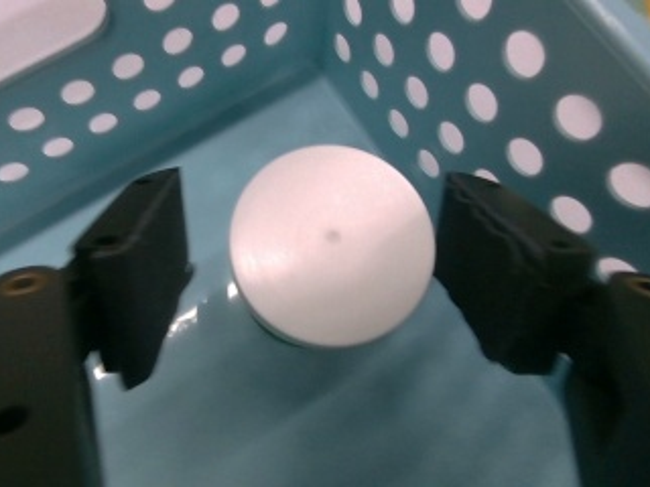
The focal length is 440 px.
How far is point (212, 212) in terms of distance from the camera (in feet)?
0.460

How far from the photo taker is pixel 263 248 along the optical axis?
84 mm

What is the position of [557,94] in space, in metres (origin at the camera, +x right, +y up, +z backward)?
(0.041, 0.027, -0.082)

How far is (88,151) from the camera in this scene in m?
0.127

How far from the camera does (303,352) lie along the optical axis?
133mm

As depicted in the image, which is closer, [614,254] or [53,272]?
[53,272]

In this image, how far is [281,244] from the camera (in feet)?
0.276

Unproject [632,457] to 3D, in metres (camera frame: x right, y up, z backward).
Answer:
(0.035, -0.025, -0.054)

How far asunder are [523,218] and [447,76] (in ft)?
0.134

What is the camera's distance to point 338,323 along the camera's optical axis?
3.23 inches

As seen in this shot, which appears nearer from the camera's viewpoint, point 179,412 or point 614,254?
point 614,254

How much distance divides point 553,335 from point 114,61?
0.376ft

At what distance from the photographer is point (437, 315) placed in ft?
0.457

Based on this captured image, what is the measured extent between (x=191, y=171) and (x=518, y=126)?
9.7cm

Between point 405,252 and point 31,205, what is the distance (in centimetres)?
11.8

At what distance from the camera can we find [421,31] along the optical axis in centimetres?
10.2

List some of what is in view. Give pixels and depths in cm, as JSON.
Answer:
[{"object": "white round container", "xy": [332, 244], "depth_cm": 8.5}]

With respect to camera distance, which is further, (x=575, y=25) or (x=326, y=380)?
(x=326, y=380)
